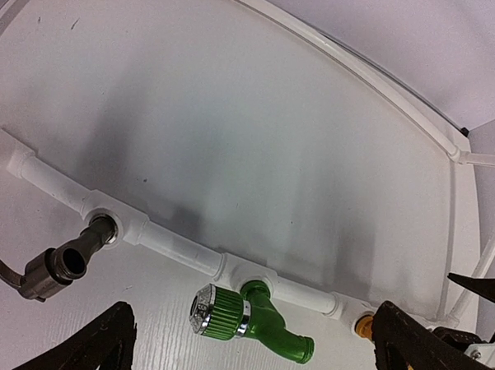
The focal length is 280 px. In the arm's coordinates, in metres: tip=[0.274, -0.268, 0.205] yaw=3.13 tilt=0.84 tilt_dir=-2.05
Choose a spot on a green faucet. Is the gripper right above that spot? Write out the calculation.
Green faucet: at (224, 314)
Spot straight below the gripper: (169, 277)
Error right in the picture ~ 0.016 m
Error up in the picture ~ -0.014 m
Picture right, in the arm's axes = (cos(yaw), sin(yaw)) = (cos(3.13), sin(3.13)) = (-1.000, 0.012)
Picture up, in the arm's axes = (-sin(yaw), cos(yaw)) = (-0.012, -1.000)
Move = error right * picture right + error up * picture up = 0.016 * (-1.000, 0.012) + (-0.014) * (-0.012, -1.000) = (-0.016, 0.014) m
New position = tip + move = (0.274, -0.268) + (-0.016, 0.014) = (0.258, -0.254) m
Distance to move = sqrt((-0.016)**2 + 0.014**2) = 0.021 m
Lined up (within 0.02 m)? 0.021 >= 0.02, so no
